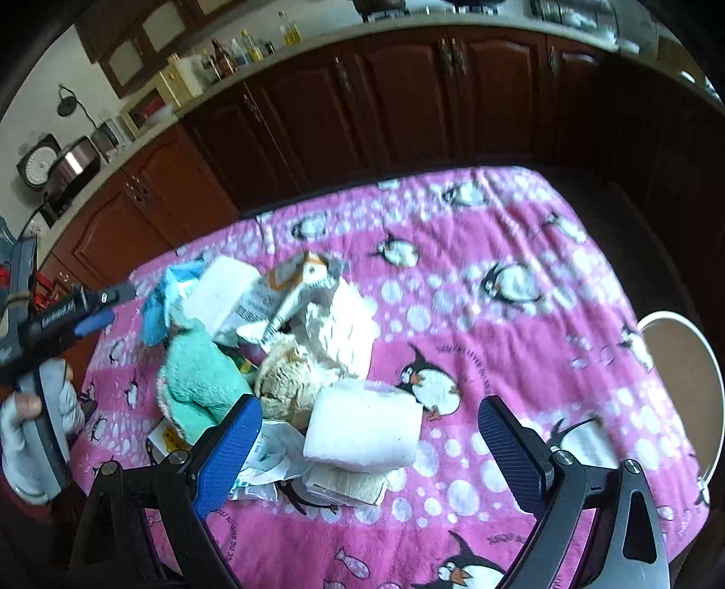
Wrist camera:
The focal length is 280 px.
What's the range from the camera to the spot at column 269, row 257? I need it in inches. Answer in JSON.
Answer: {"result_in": 13}
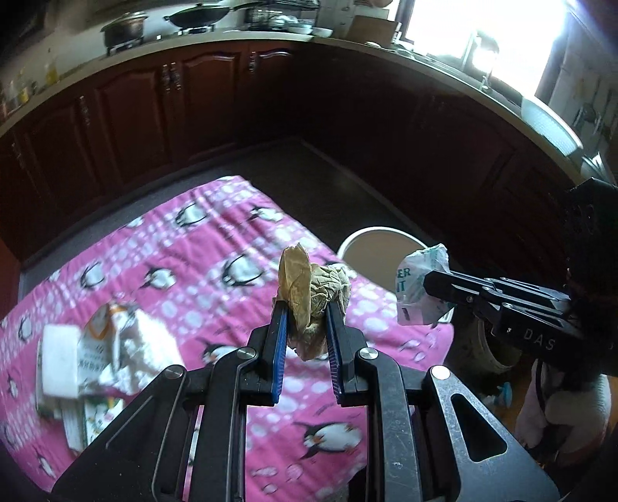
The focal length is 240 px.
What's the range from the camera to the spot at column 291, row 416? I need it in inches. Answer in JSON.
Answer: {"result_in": 7}
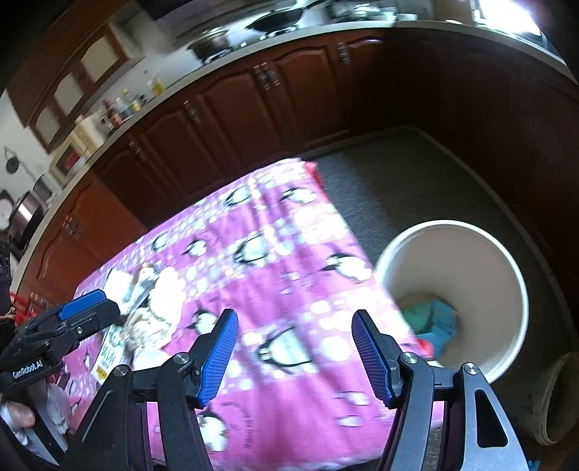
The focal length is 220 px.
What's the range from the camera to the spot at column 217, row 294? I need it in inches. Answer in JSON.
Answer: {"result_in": 11}
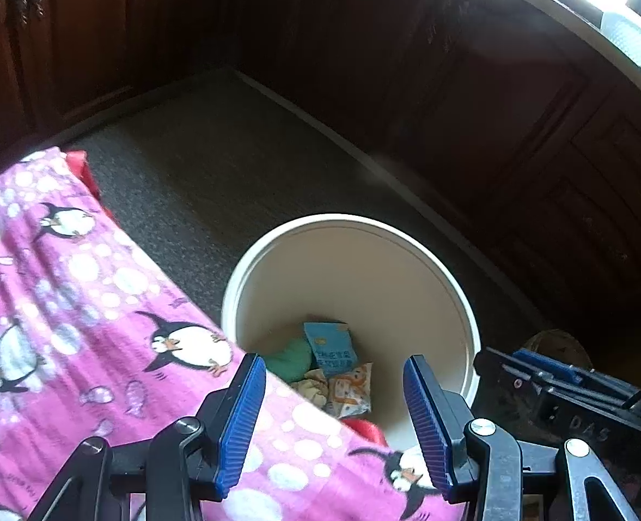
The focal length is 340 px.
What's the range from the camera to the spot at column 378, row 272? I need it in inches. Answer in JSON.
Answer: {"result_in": 17}
